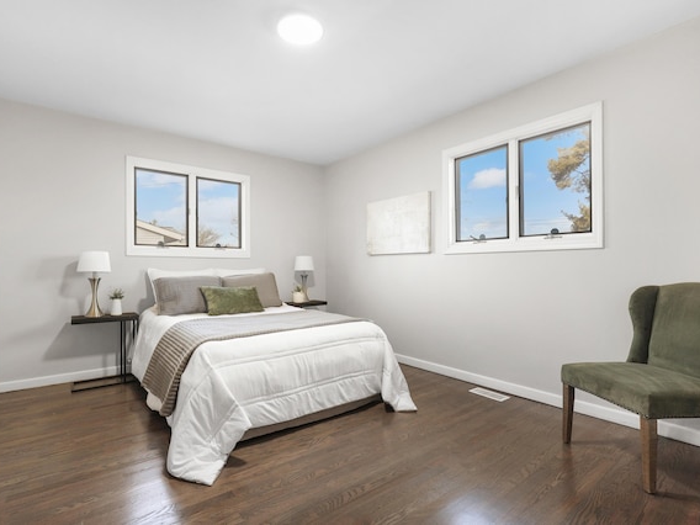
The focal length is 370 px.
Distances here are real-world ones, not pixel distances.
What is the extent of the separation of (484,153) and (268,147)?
2524mm

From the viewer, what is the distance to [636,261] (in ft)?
8.33

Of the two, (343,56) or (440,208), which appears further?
(440,208)

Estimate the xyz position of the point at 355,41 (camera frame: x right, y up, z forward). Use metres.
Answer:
(0.03, 1.47, 2.47)

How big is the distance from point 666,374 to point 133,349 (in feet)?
14.0

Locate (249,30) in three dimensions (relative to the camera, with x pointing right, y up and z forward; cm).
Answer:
(-64, 147, 233)

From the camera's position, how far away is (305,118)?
373 centimetres

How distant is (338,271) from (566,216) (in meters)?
2.91

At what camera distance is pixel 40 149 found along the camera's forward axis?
3332mm

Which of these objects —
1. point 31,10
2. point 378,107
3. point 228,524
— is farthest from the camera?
point 378,107

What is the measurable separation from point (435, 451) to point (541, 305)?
1526 mm

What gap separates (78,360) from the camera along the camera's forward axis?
3483 mm

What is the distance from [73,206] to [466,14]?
369cm

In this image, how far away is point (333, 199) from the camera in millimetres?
5245

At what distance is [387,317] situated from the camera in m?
4.39

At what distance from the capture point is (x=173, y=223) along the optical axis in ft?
13.6

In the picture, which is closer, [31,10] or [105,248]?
[31,10]

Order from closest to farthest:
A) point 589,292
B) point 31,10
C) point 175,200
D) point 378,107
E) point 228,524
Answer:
point 228,524 → point 31,10 → point 589,292 → point 378,107 → point 175,200

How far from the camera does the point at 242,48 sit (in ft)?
8.26

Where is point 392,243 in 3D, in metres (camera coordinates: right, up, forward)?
(0.48, 0.22, 4.29)

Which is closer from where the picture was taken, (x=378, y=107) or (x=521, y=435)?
(x=521, y=435)

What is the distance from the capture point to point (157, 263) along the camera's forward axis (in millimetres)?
3952

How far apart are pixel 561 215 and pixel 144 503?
3293 mm
